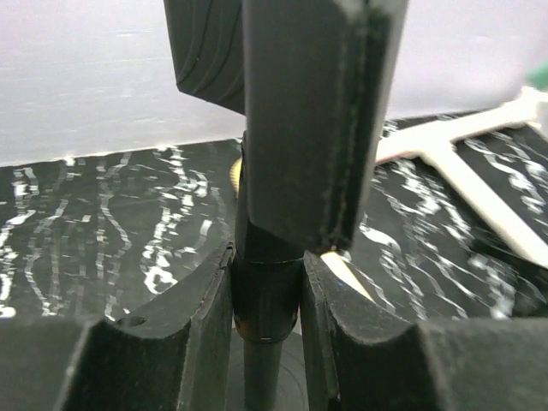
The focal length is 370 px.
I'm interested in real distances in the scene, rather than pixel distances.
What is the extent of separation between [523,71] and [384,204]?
311 mm

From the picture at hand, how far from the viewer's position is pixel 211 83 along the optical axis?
8.9 centimetres

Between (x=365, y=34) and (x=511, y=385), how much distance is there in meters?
0.04

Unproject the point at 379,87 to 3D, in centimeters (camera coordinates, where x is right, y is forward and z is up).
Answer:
(1.6, 5.6, 1.8)

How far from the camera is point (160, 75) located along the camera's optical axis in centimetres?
37.5

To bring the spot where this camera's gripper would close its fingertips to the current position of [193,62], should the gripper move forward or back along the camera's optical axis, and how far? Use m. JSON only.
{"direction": "back", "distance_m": 0.060}

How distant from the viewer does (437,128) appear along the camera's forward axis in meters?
0.46

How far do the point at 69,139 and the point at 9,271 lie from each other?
0.496 ft

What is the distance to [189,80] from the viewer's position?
0.09 m

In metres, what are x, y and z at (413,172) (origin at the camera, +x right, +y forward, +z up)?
(0.170, 0.450, 0.040)

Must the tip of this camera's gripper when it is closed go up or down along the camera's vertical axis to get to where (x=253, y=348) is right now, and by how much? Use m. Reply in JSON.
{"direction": "down", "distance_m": 0.032}

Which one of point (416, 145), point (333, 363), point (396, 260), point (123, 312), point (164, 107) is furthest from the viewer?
point (416, 145)

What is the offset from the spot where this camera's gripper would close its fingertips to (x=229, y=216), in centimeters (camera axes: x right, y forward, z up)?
(-4.3, 23.2, 0.8)

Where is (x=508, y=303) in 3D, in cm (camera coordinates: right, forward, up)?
(22.2, 34.7, -9.3)

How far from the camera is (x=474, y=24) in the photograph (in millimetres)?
440

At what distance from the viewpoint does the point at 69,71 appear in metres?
0.35

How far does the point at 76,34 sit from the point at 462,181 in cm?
41.9

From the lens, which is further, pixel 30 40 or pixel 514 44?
pixel 514 44

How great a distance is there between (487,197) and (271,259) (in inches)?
14.60

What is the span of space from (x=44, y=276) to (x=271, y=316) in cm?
28.3

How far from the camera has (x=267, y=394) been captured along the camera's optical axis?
0.14 meters

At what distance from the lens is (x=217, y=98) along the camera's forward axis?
90mm

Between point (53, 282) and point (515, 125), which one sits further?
point (515, 125)

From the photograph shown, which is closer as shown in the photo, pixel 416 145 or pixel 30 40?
pixel 30 40

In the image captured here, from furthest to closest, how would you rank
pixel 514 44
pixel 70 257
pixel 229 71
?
1. pixel 514 44
2. pixel 70 257
3. pixel 229 71

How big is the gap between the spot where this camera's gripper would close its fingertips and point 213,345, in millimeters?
69

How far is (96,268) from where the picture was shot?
331 millimetres
